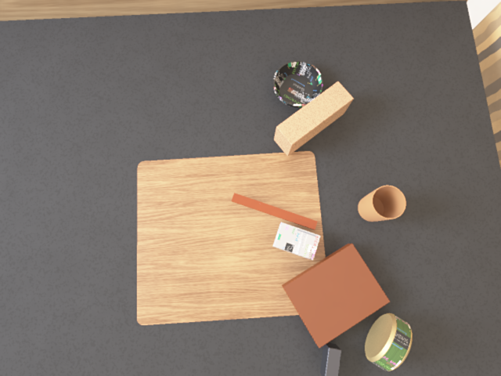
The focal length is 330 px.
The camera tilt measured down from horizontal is 79 degrees.
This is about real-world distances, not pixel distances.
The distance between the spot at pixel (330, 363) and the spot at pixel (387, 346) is 9.8 centimetres.
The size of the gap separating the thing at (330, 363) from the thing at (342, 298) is 0.6 centimetres.
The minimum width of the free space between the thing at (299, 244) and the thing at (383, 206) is 9.1 centimetres.
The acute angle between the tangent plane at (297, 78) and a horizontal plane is 1 degree.
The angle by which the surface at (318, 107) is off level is 0 degrees.
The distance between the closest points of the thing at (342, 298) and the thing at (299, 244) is 1.1 centimetres.
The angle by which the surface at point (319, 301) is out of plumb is 90 degrees.
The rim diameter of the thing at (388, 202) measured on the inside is 5.4 centimetres.
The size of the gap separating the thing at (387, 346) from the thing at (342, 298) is 1.2 centimetres.
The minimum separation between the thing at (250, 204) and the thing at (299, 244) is 1.0 centimetres.
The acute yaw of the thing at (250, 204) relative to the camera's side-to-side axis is 19 degrees.
